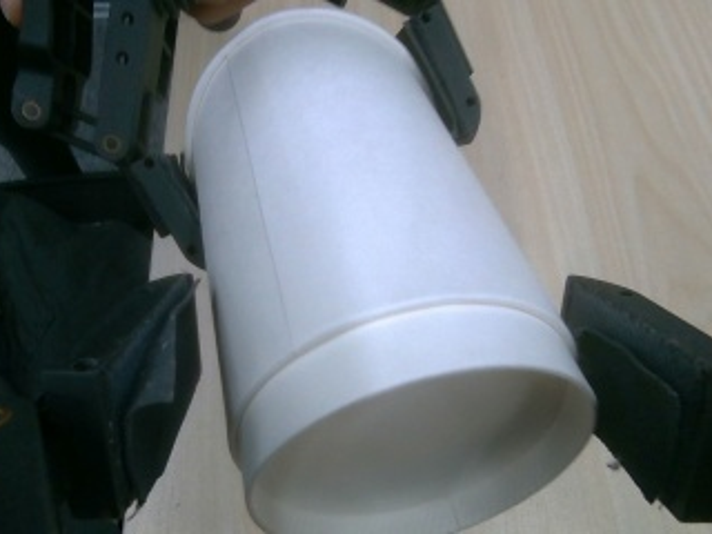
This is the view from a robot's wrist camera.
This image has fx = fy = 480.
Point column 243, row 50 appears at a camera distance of 115 mm.
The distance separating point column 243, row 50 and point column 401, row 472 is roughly 100 mm.
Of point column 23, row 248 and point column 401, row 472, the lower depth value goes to point column 401, row 472.
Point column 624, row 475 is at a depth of 198 mm.
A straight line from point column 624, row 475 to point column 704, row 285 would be 96 mm long.
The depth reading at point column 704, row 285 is 229 mm.
